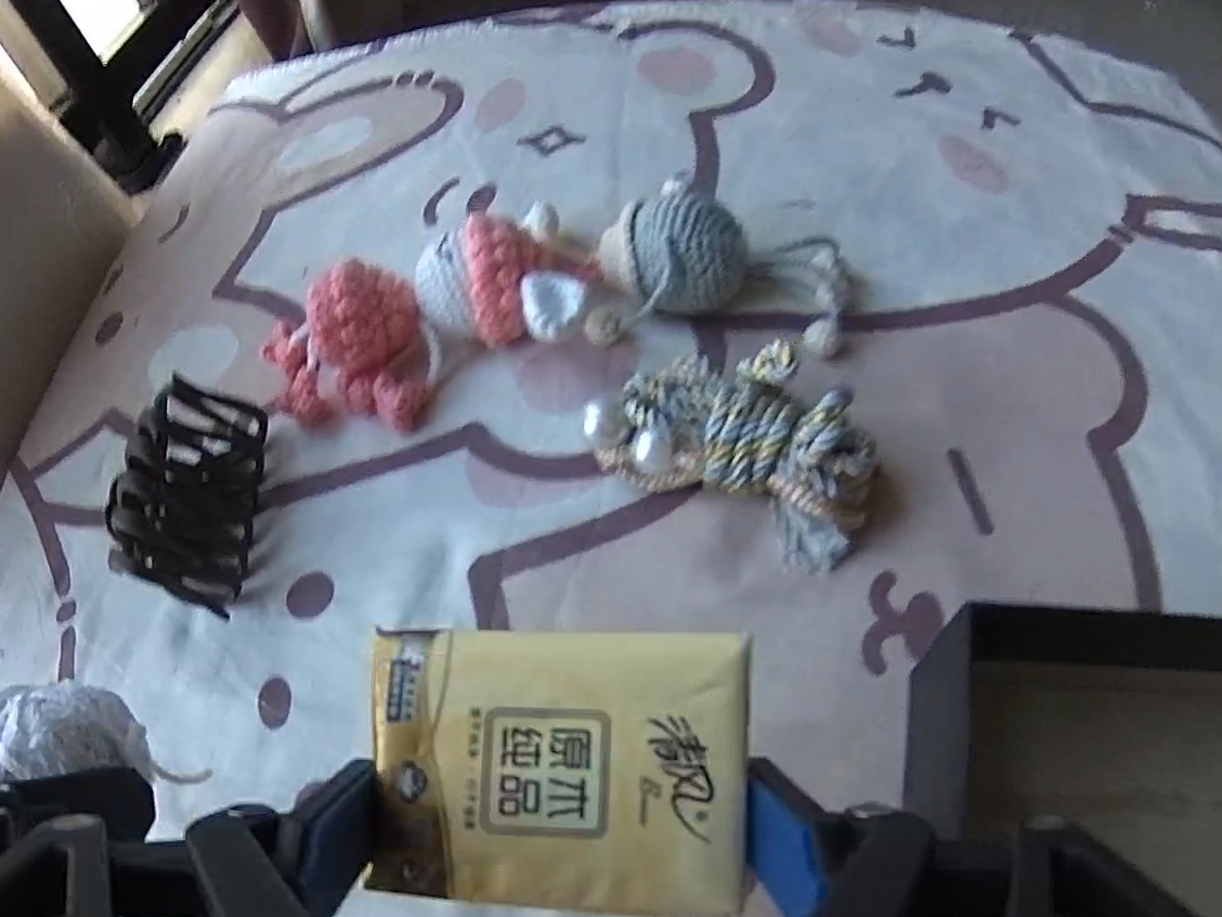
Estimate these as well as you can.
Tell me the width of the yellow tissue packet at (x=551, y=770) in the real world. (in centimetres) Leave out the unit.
6.0
